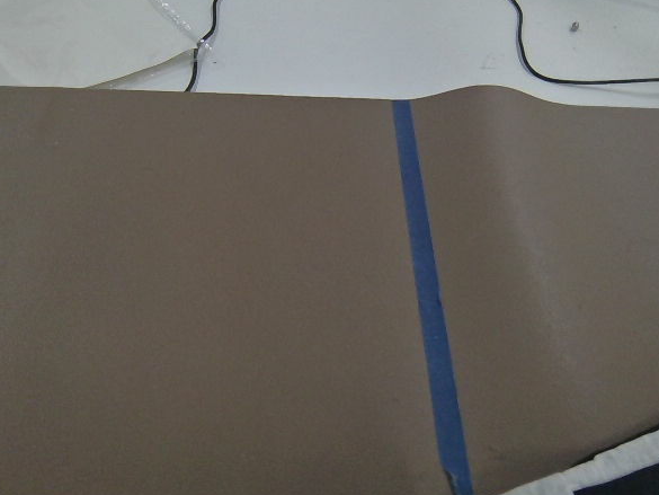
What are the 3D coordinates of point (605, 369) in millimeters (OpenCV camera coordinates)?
(111, 49, 212)

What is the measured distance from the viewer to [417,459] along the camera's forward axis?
0.19 metres

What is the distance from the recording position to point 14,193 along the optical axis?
0.25 meters

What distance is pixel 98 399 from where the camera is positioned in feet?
0.64

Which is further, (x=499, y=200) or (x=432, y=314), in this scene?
(x=499, y=200)

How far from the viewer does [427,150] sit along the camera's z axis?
0.28 metres

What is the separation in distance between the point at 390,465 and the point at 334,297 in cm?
7.1

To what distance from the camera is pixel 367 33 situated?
1.694 feet

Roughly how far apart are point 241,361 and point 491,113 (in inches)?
7.56

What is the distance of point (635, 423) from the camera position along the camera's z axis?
0.655ft

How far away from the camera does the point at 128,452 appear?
184 millimetres

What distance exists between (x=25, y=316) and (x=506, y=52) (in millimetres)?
475

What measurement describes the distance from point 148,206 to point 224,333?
78 mm

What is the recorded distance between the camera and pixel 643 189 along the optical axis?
0.27m

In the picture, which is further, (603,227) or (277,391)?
(603,227)

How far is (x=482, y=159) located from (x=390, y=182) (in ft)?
0.17

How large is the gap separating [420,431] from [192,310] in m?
0.10

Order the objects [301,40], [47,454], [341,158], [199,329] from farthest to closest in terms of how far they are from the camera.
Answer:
1. [301,40]
2. [341,158]
3. [199,329]
4. [47,454]

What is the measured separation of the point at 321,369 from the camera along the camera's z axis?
205mm

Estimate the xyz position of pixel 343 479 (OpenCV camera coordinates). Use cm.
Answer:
(0.5, 8.1, 18.3)

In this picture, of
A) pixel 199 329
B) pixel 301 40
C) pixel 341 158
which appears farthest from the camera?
pixel 301 40

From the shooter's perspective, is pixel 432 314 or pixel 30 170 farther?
pixel 30 170

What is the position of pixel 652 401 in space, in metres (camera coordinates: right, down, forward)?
(0.126, 0.060, 0.205)
